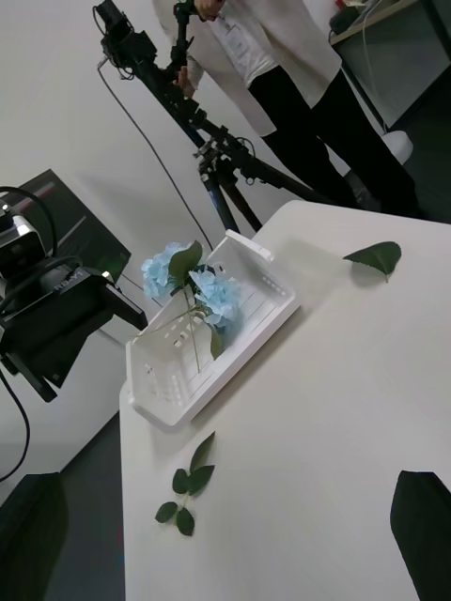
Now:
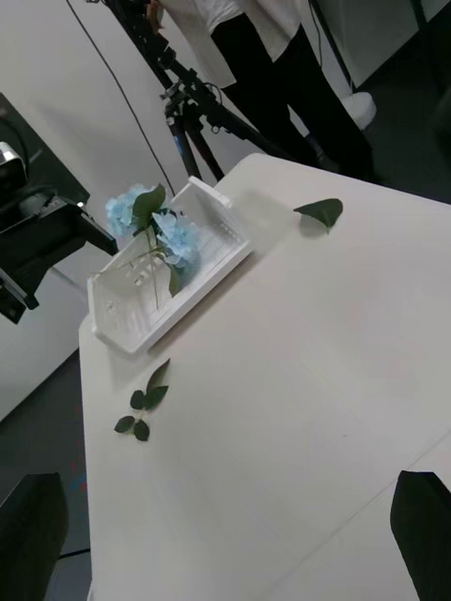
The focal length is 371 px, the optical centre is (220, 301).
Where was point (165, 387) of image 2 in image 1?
[211, 466]
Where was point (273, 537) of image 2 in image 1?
out of view
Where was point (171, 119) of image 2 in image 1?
[205, 176]
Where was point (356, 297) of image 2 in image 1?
[435, 358]
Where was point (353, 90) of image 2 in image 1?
[387, 130]
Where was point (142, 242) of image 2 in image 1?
[180, 302]
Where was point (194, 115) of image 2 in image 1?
[228, 169]
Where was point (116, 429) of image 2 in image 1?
[157, 518]
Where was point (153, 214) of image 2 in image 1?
[190, 273]
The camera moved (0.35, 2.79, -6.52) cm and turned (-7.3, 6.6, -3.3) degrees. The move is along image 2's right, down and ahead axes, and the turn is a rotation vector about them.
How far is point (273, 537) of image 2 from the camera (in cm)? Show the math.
Same point in image 1: out of view, so can't triangulate
Depth by eye ~ 39.6 cm
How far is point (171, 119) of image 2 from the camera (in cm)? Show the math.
Same point in image 1: (205, 176)
Lens distortion: small
With the camera's turn undone = (205, 176) rotated by (7.3, -6.6, 3.3) degrees = (169, 117)
Disparity in x = 169 - 171 = -2 px, too small to triangulate
Depth by eye ~ 116.2 cm
